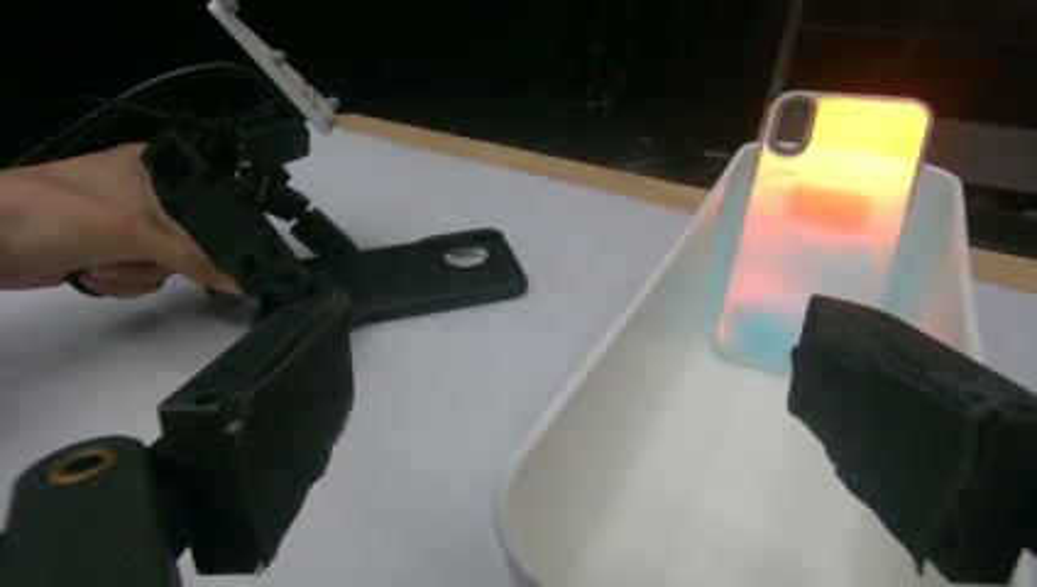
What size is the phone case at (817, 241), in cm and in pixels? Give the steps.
Real size ~ 14.4 cm
Endpoints: (784, 373), (854, 96)
Size in pixels = sqrt((854 - 784)**2 + (373 - 96)**2) = 286 px
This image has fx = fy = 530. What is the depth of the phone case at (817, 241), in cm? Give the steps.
Distance from the camera = focal length * real size / size in pixels = 530 * 14.4 / 286 = 26.7 cm
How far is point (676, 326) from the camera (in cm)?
23.5
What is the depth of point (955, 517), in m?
0.06
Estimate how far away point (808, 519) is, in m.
0.21
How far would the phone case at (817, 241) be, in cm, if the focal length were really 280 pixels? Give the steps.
Distance from the camera = focal length * real size / size in pixels = 280 * 14.4 / 286 = 14.1 cm
